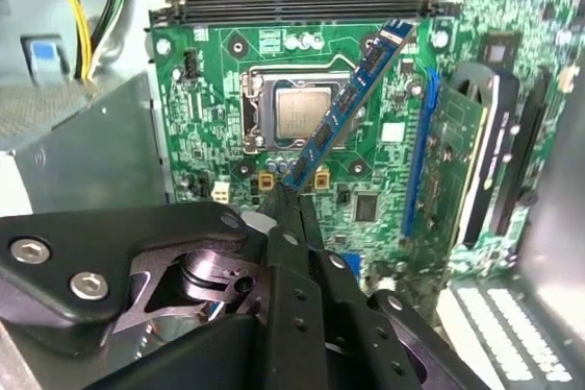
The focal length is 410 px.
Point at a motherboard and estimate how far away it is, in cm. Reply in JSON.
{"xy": [423, 193], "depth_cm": 25.2}
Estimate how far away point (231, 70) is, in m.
0.244
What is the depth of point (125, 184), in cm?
22.1
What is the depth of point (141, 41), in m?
0.246
